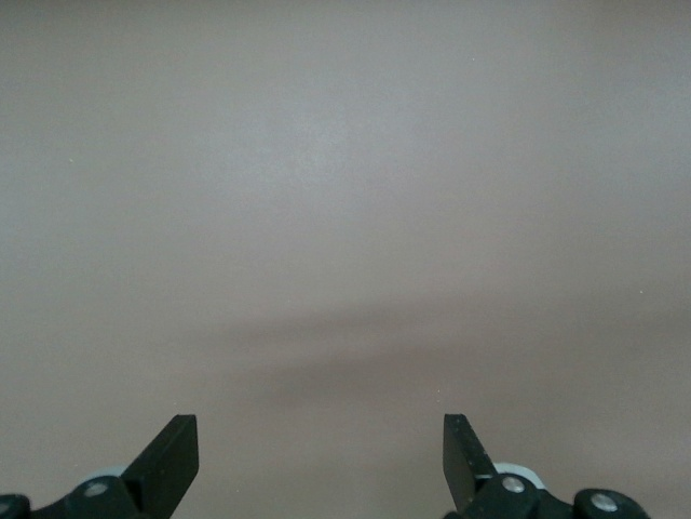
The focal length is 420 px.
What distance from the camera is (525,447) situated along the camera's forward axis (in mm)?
647

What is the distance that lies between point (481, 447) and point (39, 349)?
684 mm

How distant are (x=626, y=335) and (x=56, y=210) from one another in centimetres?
85.0

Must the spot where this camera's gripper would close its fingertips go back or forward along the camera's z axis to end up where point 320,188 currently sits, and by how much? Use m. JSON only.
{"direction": "forward", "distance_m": 0.421}

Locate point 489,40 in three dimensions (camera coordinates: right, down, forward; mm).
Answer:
(193, -306, 568)

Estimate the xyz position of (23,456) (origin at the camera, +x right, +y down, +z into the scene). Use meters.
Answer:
(-0.484, 0.286, 0.618)

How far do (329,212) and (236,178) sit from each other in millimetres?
137

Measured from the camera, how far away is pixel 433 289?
2.003ft

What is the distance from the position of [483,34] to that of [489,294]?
0.36m

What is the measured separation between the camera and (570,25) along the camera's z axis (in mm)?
570

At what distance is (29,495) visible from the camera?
2.052 feet

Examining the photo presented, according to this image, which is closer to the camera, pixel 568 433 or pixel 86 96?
pixel 86 96

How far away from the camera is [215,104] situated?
1.857 ft

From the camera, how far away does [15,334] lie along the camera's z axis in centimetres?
59.5

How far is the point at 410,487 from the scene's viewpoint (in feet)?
2.13

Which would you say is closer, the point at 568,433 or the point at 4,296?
the point at 4,296

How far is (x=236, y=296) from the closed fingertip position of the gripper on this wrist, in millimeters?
462

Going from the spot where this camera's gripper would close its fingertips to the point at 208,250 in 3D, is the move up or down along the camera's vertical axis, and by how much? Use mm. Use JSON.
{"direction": "up", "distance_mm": 82}

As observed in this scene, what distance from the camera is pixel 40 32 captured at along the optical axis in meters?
0.55

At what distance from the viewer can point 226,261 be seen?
0.59m

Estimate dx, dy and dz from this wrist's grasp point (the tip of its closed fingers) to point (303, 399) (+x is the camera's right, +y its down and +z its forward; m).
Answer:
(-0.057, 0.140, 0.460)

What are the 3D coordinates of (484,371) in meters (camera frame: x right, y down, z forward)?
(0.204, 0.162, 0.630)

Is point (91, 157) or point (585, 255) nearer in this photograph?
point (91, 157)

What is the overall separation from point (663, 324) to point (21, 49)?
3.242 feet

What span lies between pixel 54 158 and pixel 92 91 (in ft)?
0.34
